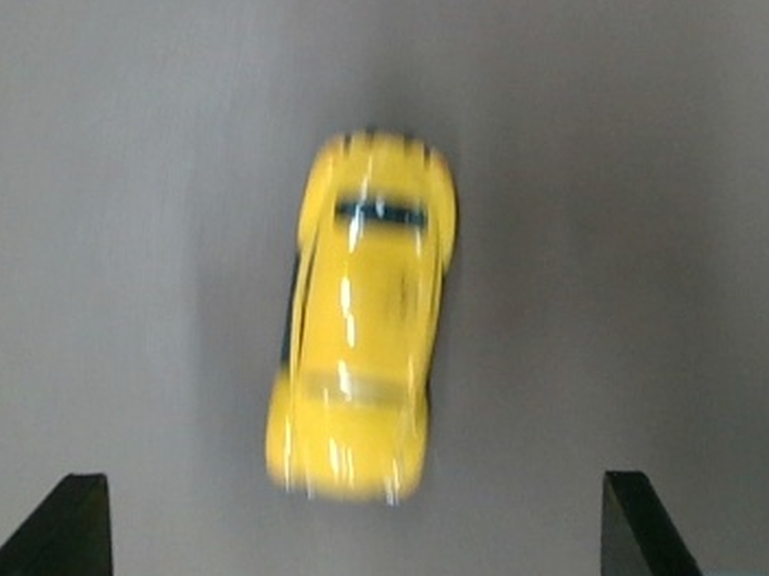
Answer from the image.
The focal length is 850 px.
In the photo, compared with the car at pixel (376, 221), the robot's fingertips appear lower.
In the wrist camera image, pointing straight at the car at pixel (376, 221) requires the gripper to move up.
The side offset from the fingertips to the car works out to 1 mm to the right.
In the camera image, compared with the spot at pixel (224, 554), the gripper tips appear higher.
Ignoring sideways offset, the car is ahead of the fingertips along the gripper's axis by 68 mm.
